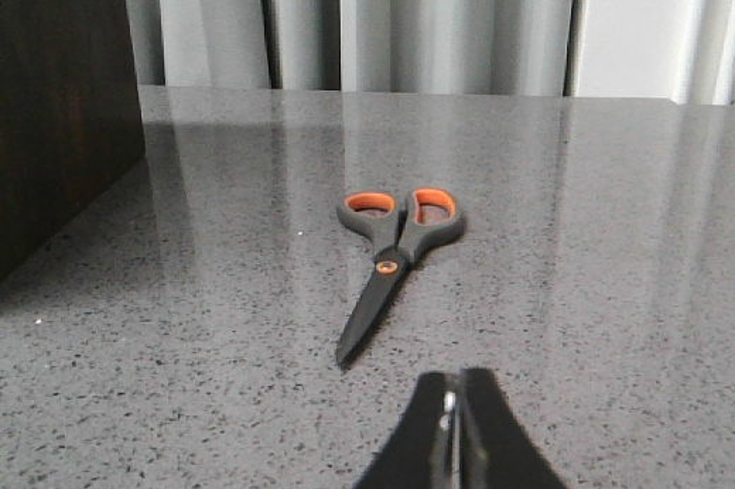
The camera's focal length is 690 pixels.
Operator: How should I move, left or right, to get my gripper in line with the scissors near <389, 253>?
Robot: Left.
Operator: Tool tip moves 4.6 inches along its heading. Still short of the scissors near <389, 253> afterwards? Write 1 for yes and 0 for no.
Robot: 1
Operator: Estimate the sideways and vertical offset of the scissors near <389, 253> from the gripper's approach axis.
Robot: 1.3 inches to the left, 2.8 inches down.
